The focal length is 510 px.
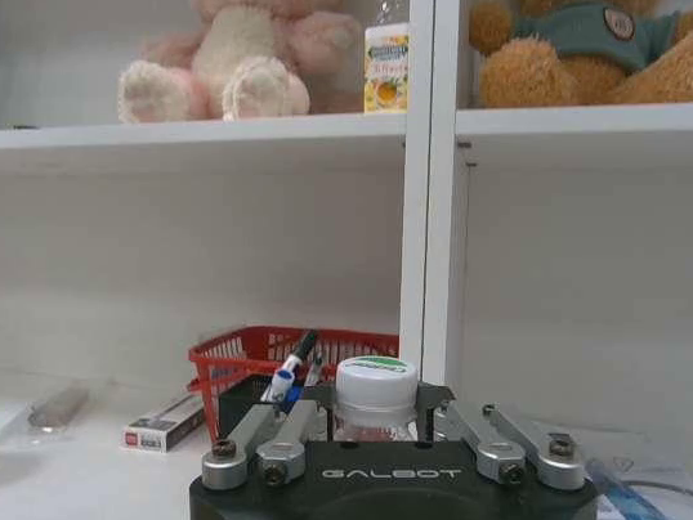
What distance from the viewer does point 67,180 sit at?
78.5cm

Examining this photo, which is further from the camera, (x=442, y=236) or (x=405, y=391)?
(x=442, y=236)

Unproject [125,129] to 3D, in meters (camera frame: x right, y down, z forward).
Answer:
(-0.204, -0.120, 0.469)

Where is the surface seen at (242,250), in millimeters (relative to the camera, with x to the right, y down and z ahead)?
(-145, -13, 709)

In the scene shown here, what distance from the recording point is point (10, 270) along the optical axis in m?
0.83

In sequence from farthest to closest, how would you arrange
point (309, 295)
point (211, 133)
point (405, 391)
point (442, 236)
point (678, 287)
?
point (309, 295), point (678, 287), point (211, 133), point (442, 236), point (405, 391)

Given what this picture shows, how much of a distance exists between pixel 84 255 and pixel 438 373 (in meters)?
0.62

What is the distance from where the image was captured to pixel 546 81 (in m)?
0.38

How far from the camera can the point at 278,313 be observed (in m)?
0.70

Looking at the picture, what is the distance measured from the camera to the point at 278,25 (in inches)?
22.16

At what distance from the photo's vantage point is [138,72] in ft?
1.56

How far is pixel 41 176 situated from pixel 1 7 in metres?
0.27

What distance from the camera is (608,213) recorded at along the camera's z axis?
1.923ft

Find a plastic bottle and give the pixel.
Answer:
(374, 399)

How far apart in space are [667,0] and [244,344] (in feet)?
2.07

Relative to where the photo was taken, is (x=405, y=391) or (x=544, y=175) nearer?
(x=405, y=391)

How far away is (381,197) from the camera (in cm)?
65.1

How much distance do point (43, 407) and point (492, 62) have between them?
0.66 metres
